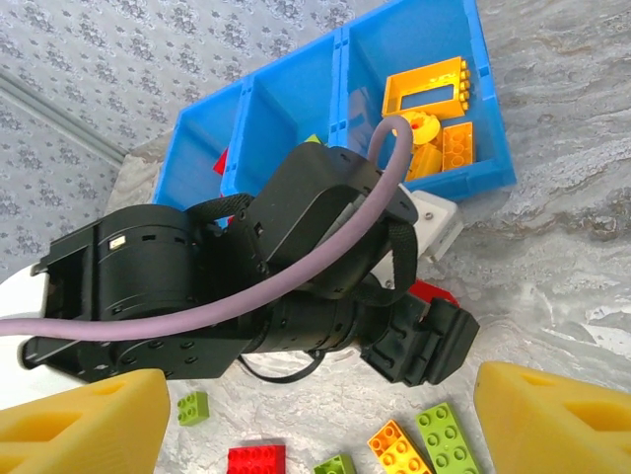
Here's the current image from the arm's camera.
[INFO] remaining stroke from the jaw tips to the green brick at pixel <441, 432>: 6 inches
[INFO] the green brick at pixel <441, 432> up/down offset (gripper frame): down: 8 inches
